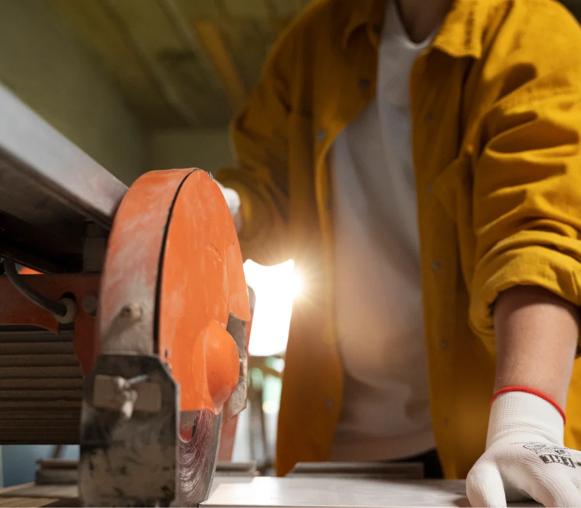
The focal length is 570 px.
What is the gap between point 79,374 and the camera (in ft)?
2.25

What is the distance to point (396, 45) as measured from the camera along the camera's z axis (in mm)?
1211

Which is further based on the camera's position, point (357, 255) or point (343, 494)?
point (357, 255)

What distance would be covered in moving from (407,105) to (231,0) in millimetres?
2707

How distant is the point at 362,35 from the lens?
4.27 ft

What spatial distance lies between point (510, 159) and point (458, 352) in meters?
0.38

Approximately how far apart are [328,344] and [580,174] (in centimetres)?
60

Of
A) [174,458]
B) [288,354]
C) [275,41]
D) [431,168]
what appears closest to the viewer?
[174,458]

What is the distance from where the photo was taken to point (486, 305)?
2.83ft

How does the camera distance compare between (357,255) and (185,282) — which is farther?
(357,255)

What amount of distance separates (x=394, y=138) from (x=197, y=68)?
3.29 m

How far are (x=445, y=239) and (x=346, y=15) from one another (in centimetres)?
60

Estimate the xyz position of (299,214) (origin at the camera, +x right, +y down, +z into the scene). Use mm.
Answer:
(21, -90, 1315)

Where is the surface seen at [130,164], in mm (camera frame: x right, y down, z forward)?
(-1309, -735, 4699)

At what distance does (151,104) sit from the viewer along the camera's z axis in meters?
4.70

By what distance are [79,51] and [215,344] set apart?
3974mm

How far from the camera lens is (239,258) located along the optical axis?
2.35ft

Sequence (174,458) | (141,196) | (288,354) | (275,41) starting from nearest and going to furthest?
(174,458) → (141,196) → (288,354) → (275,41)

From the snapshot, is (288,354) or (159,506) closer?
(159,506)

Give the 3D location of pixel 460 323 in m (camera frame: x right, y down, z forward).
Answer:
(0.32, 0.13, 1.10)

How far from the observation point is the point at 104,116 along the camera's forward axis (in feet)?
14.1

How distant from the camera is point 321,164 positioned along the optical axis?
1249mm

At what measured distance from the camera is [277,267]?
3176mm
